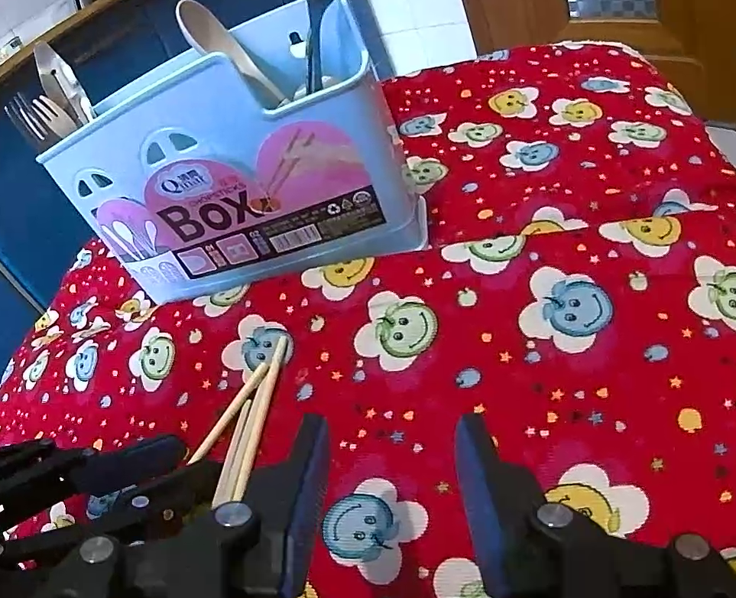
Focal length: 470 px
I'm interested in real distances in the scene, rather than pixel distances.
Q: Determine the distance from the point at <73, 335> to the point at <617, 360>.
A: roughly 37 centimetres
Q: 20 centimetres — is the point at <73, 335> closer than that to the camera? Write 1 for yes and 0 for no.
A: 0
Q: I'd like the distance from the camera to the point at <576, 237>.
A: roughly 19 centimetres
